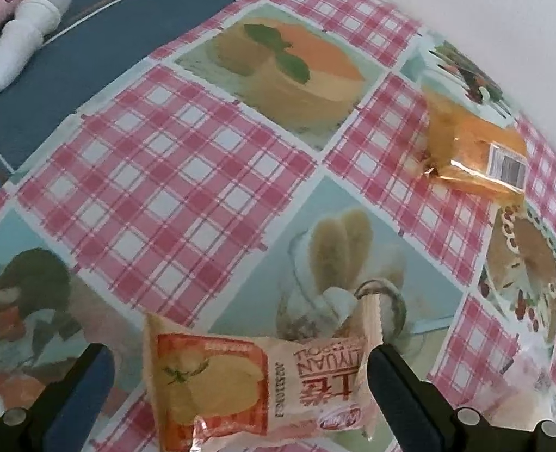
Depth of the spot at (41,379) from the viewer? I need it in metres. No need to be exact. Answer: roughly 0.11 metres
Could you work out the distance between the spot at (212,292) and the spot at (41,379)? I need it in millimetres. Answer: roughly 94 millimetres
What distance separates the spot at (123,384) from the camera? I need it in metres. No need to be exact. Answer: roughly 0.12 metres
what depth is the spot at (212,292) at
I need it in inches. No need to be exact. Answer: roughly 6 inches
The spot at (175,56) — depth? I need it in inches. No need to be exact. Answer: roughly 8 inches
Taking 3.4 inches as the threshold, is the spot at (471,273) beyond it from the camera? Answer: yes
